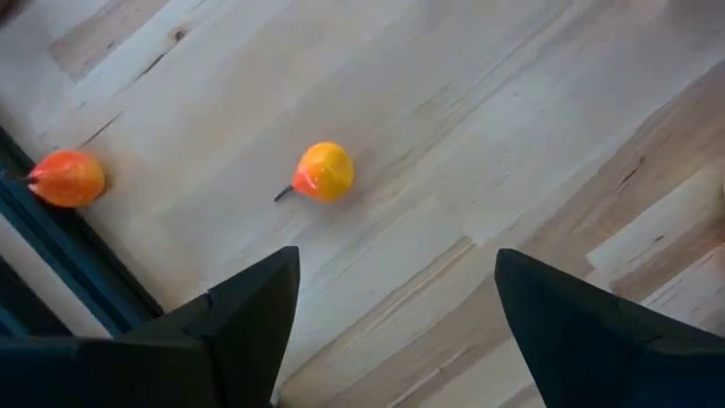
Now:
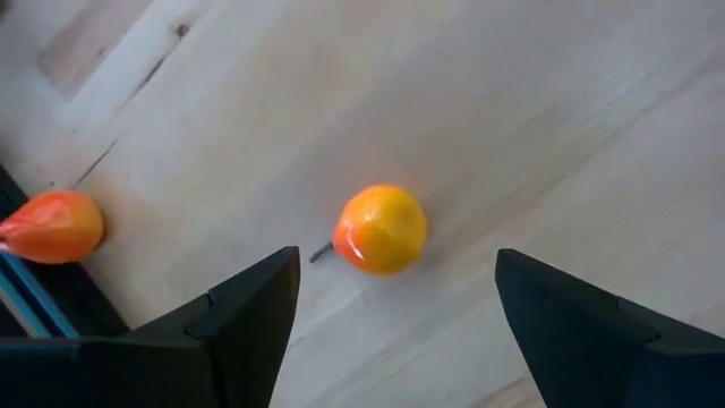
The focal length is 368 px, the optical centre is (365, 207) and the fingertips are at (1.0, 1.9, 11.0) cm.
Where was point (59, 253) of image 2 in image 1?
[70, 199]
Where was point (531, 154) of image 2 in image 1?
[421, 126]
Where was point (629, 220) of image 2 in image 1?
[476, 166]
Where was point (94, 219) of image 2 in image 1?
[98, 174]
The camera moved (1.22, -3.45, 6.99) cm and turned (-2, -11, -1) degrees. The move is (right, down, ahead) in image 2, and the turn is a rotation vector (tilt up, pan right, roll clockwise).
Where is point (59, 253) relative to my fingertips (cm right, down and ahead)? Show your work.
In image 1: (70, 199)
Lens distortion: small
Corrected for the turn = (70, 199) rotated by (2, 11, 1) degrees = (172, 184)
Disparity in x = 172 - 59 = 113 px
Pixels from centre = 172 - 365 = -193 px
Depth = (focal length · move right - pixels from centre · move ahead) / disparity = (368 · 1.22 - (-193) · 6.99) / 113 = (448.96 - (-1349.07)) / 113 = 1798.03 / 113 = 15.9 cm
Right of the camera ≈ -13.4 cm
Down from the camera ≈ 2.0 cm
From the fingertips = (right, down, depth) - fingertips = (-13.4, 2.0, 15.9) - (1.0, 1.9, 11.0) = (-14.4, 0.1, 4.9) cm
If I closed now, would that point be between the fingertips? no
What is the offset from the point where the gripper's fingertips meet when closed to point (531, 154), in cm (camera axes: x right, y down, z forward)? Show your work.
In image 1: (421, 126)
Lens distortion: small
Corrected for the turn = (421, 126) rotated by (2, 11, 1) degrees = (499, 110)
Disparity in y = 110 - 154 = -44 px
Pixels from centre = 110 - 207 = -97 px
Depth = (focal length · move down - pixels from centre · move ahead) / disparity = (368 · (-3.45) - (-97) · 6.99) / (-44) = (-1269.6 - (-678.03)) / (-44) = -591.57 / (-44) = 13.4 cm
Right of the camera = (x - centre x) · depth / focal length = (531 - 365) · 13.4 / 368 = 6.0 cm
Down from the camera = (y - centre y) · depth / focal length = (154 - 207) · 13.4 / 368 = -1.9 cm
From the fingertips = (right, down, depth) - fingertips = (6.0, -1.9, 13.4) - (1.0, 1.9, 11.0) = (5.0, -3.8, 2.4) cm
If I closed now, would that point be between the fingertips? no
